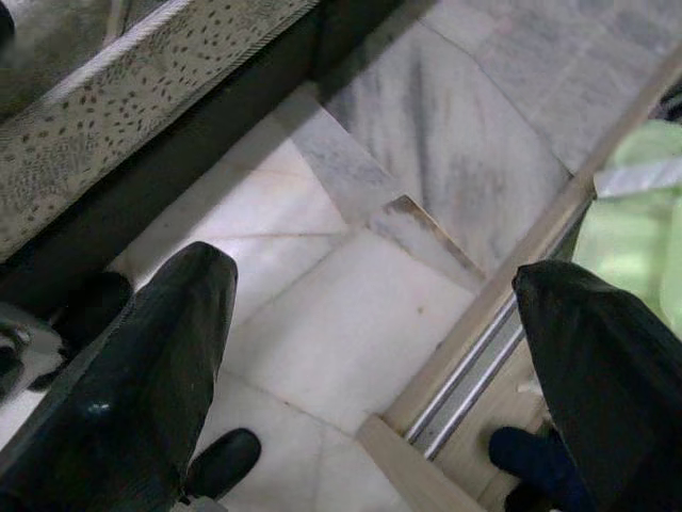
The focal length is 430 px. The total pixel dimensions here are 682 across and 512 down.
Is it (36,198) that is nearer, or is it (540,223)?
(36,198)

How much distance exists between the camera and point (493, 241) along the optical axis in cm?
76.8

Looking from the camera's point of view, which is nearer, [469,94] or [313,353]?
[313,353]

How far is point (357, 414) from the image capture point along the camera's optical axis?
2.236 ft

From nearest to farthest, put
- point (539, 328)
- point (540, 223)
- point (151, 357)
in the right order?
point (151, 357), point (539, 328), point (540, 223)

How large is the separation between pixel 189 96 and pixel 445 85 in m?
0.517

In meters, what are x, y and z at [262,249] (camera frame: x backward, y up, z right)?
(-0.684, 0.010, -0.123)

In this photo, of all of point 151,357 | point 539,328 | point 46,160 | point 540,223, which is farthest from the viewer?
point 540,223

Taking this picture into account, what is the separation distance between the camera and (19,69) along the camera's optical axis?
289 mm

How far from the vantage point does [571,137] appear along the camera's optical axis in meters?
0.836

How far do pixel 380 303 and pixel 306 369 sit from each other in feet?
0.521

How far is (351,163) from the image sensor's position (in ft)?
2.411

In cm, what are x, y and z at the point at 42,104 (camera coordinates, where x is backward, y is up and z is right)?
(-31.6, 11.2, -21.9)

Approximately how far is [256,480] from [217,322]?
2.120 ft

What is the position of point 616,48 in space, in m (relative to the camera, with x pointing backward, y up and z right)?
(-0.886, 0.428, 0.569)

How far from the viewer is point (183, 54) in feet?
1.298

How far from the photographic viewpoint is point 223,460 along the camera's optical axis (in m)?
0.625

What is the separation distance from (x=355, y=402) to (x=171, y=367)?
65.5 cm

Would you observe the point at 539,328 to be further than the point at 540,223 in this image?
No

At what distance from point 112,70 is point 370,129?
0.479 meters

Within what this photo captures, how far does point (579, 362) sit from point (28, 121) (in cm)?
38.3

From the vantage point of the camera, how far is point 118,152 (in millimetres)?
436

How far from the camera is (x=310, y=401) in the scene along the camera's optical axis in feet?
2.201
